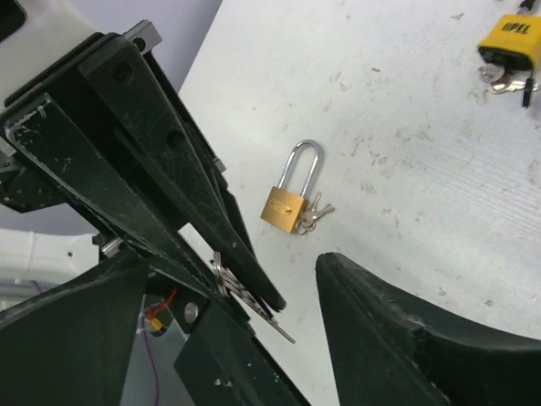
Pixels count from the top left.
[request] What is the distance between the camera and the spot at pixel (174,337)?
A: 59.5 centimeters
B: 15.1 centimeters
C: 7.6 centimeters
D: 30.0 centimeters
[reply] A: 59.5 centimeters
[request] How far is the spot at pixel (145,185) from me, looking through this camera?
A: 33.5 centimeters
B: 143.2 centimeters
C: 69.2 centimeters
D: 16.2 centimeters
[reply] D: 16.2 centimeters
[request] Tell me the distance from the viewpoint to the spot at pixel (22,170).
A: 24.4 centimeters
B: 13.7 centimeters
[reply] A: 24.4 centimeters
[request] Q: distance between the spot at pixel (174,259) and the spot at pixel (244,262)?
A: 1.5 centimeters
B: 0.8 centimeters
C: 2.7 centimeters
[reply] C: 2.7 centimeters
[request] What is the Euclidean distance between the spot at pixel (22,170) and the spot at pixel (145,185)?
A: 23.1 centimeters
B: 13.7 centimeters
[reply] B: 13.7 centimeters
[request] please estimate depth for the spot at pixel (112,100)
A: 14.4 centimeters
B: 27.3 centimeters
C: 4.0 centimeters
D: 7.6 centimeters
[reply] A: 14.4 centimeters
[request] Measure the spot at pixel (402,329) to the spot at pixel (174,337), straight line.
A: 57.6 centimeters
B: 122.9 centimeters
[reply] A: 57.6 centimeters
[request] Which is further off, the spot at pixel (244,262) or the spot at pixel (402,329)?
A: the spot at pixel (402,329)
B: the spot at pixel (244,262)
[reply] B: the spot at pixel (244,262)
